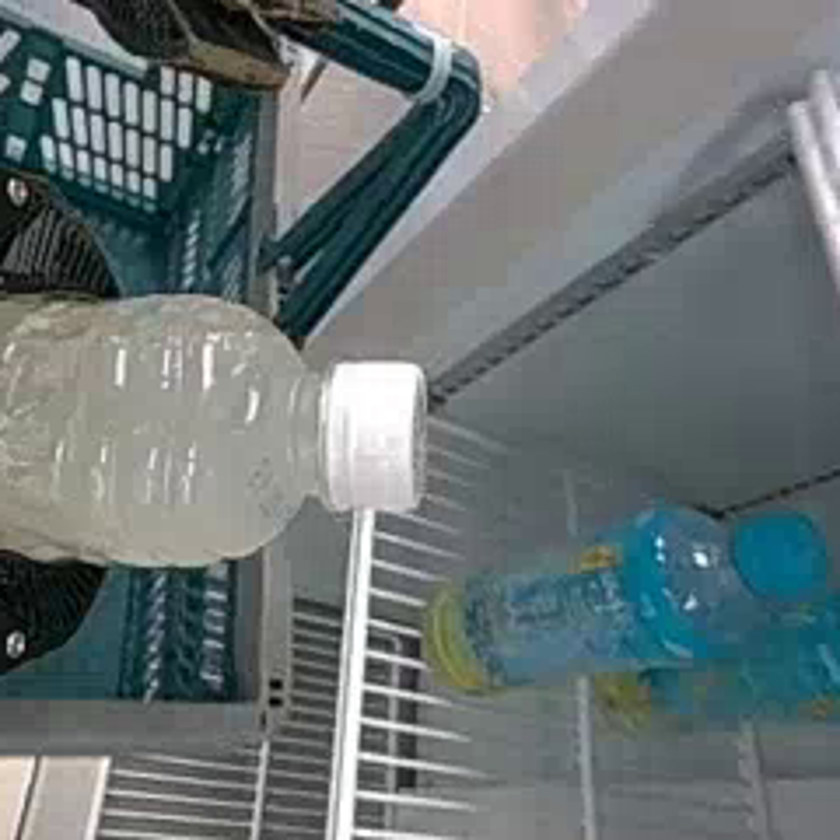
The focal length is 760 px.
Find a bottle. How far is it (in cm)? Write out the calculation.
Location: (176, 428)
Endpoints: (71, 302), (71, 558)
Span in the image = 558 - 302 = 256 px
Physical span ≈ 5.1 cm
Depth = focal length * physical span / span in the image = 760 * 5.1 / 256 = 15.1 cm
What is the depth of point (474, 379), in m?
0.463
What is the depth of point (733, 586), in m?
0.299
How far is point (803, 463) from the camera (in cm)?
51.8
